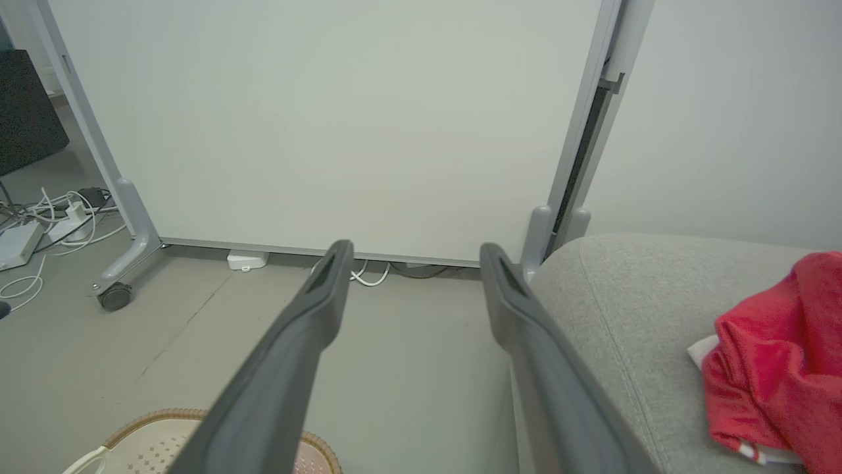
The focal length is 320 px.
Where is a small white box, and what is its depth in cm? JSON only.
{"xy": [244, 259], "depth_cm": 83.6}
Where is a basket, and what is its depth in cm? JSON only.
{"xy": [139, 451], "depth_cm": 37.4}
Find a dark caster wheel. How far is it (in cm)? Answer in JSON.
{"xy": [115, 297], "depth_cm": 70.8}
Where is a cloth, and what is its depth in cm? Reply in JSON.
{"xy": [761, 405], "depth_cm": 17.4}
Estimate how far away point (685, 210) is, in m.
0.647
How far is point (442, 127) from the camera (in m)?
0.603
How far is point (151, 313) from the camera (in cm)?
71.4
